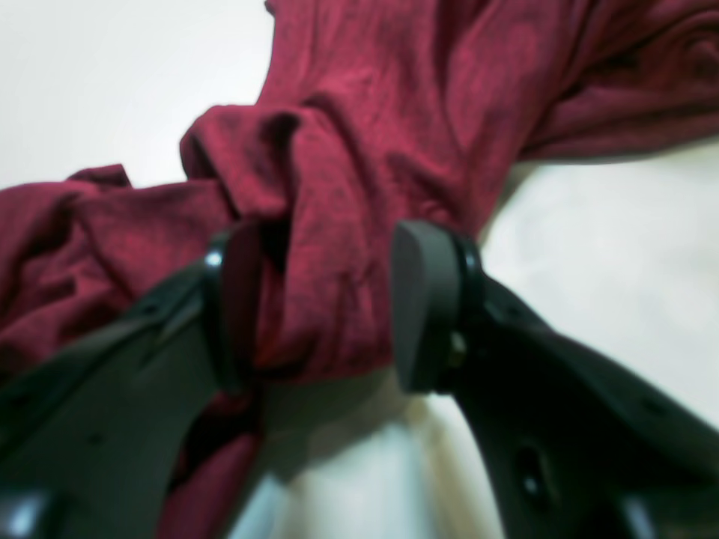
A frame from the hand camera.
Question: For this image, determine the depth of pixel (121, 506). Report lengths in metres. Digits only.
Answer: 0.063

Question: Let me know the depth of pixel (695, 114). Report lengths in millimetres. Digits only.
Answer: 202

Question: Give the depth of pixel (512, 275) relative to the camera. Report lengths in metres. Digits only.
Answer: 0.178

